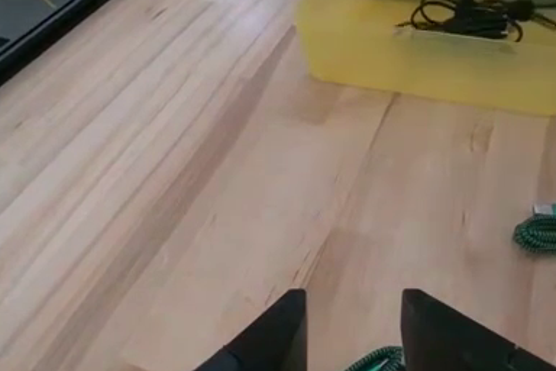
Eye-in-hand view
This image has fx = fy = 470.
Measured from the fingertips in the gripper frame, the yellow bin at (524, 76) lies 6.3 inches right, 1.8 inches up and 12.1 inches forward.
